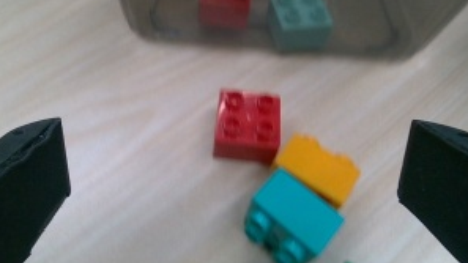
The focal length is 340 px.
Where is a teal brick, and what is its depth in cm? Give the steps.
Location: (300, 21)
Opposite edges: (268, 18), (331, 18)
Apparent size = 331 - 268 = 63 px
Actual size ~ 3.5 cm
Distance = focal length * actual size / apparent size = 340 * 3.5 / 63 = 18.9 cm
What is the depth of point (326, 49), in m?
0.215
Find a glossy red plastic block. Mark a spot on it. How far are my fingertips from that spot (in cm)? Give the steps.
Where the fingertips would meet: pixel (230, 136), depth ~ 11.4 cm
Glossy red plastic block: pixel (246, 140), depth ~ 16.6 cm
Ahead = object depth - fingertip depth = 16.6 - 11.4 = 5.2 cm
Right of the fingertips ~ 1.2 cm
Down from the fingertips ~ 0.6 cm
Distance = sqrt(ahead**2 + right**2 + down**2) = sqrt(5.2**2 + 1.2**2 + 0.6**2) = 5.4 cm
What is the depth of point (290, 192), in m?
0.136
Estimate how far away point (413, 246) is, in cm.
15.6
